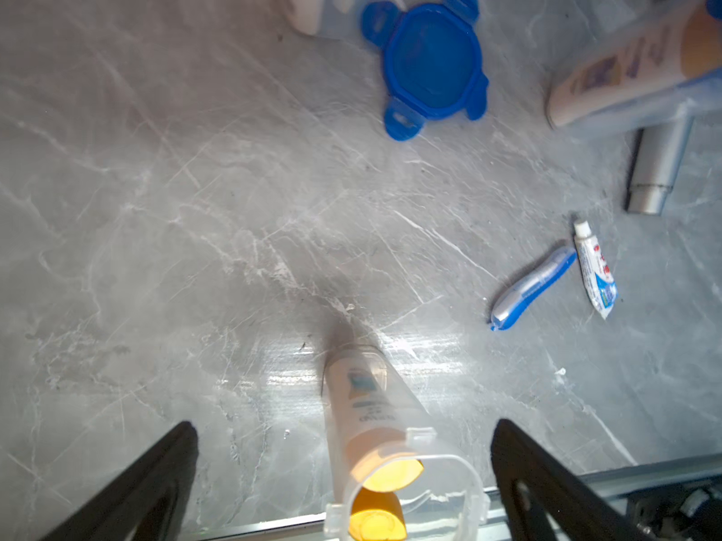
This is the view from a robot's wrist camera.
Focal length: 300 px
> Fingertips to the open cup at (391, 445): how far?
7.9 centimetres
